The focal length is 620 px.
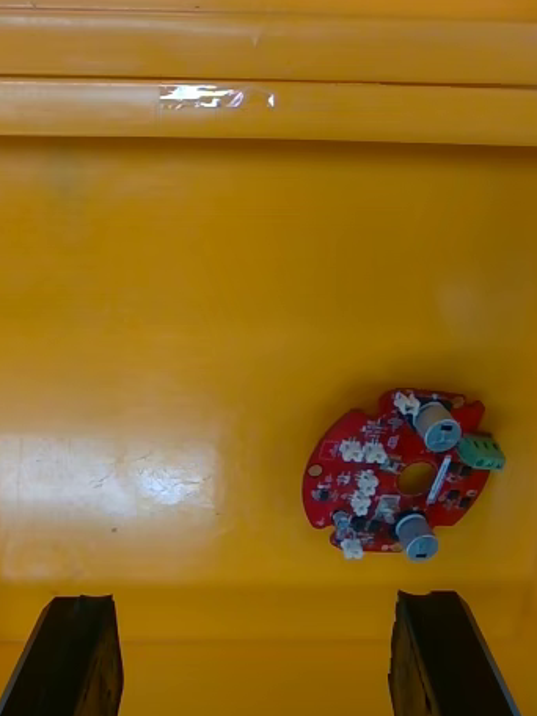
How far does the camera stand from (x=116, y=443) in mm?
282

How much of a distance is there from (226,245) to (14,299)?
9.0cm

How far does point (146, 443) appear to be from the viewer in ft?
0.93

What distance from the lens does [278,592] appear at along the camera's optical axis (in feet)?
1.07

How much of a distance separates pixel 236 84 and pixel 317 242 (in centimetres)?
9.1

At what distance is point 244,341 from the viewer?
0.26 metres

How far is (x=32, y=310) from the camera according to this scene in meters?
0.25

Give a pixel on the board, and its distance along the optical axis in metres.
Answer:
(402, 473), 0.284 metres

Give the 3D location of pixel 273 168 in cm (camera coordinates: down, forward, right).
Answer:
(-7.2, 23.0, 0.2)

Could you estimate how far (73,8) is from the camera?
0.666ft

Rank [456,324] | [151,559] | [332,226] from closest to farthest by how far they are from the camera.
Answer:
1. [332,226]
2. [456,324]
3. [151,559]

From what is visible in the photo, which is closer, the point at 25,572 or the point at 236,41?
the point at 236,41

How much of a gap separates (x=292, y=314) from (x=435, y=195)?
7.4cm

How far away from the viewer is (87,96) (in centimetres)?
16.2

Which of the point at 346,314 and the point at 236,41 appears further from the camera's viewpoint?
the point at 346,314

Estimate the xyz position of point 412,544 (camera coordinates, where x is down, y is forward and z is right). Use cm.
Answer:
(8.3, 28.0, 6.4)

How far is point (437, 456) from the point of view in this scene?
0.916ft

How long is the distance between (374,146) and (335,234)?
0.119 ft
